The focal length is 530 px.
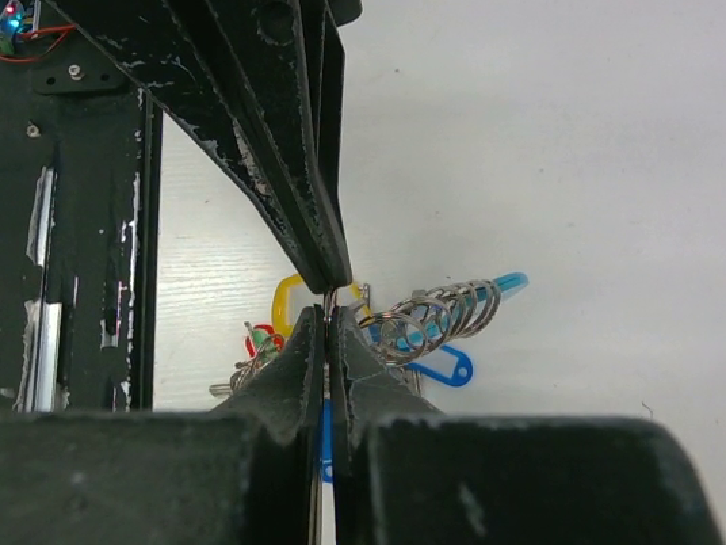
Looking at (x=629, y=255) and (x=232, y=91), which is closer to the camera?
(x=232, y=91)

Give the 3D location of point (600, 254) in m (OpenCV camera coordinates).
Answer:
(0.157, -0.012, 0.358)

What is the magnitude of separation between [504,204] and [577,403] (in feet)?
0.445

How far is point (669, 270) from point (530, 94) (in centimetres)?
15.5

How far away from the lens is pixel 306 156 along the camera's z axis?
12.5cm

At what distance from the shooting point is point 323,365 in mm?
102

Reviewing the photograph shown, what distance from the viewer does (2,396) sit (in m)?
0.318

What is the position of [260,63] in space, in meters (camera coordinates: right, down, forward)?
(-0.021, -0.043, 0.106)

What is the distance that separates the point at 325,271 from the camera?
15.0cm

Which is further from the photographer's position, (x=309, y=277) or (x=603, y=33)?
(x=603, y=33)

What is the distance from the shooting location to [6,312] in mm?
331

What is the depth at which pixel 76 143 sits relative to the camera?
364mm

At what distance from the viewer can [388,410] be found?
80 mm

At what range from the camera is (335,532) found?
66mm

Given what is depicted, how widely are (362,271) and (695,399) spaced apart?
0.220 m

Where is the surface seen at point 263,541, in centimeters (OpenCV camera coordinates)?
(-0.8, 2.3, 4.4)

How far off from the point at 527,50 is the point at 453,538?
0.426m

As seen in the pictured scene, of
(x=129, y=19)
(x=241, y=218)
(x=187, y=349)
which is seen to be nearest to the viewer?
(x=129, y=19)

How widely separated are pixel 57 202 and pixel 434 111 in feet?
0.894

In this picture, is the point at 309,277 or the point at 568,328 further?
the point at 568,328

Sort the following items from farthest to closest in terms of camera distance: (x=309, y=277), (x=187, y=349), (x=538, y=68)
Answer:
1. (x=538, y=68)
2. (x=187, y=349)
3. (x=309, y=277)

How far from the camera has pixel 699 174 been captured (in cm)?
37.5

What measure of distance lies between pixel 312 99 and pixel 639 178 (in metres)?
0.314
